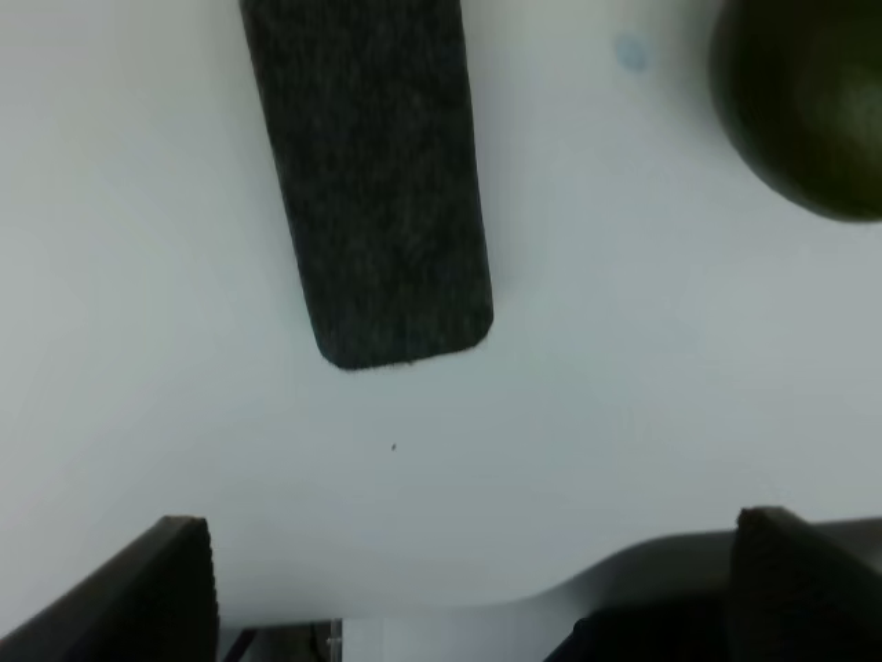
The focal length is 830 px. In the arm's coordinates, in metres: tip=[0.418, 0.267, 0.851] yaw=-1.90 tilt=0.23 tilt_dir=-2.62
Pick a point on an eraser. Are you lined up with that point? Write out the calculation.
Eraser: at (372, 179)
Spot straight below the gripper: (384, 236)
Offset right in the picture ≈ -0.003 m
Offset up in the picture ≈ 0.015 m
Picture right, in the arm's axes = (cos(yaw), sin(yaw)) = (cos(-1.90), sin(-1.90)) = (-0.323, -0.946)
Picture up, in the arm's axes = (-sin(yaw), cos(yaw)) = (0.946, -0.323)
Move = offset right * picture right + offset up * picture up = -0.003 * (-0.323, -0.946) + 0.015 * (0.946, -0.323) = (0.015, -0.002) m
Goal = tip + move = (0.418, 0.267) + (0.015, -0.002) = (0.433, 0.265) m
Length of the move = sqrt(0.015^2 + (-0.002)^2) = 0.015 m
Lined up (within 0.02 m)? 0.015 < 0.02, so yes
